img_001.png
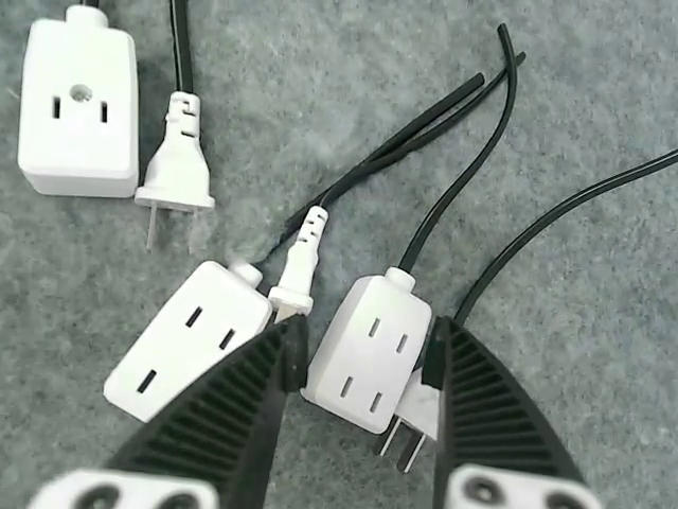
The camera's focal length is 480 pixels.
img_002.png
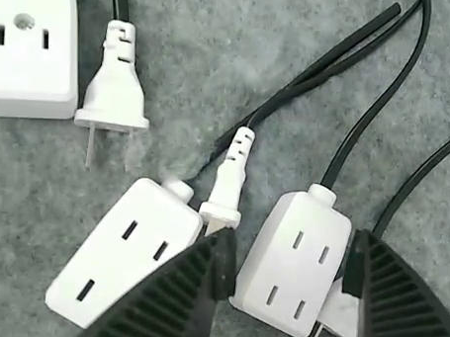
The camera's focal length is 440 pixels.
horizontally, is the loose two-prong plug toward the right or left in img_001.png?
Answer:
Left
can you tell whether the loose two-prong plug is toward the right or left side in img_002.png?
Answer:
Left
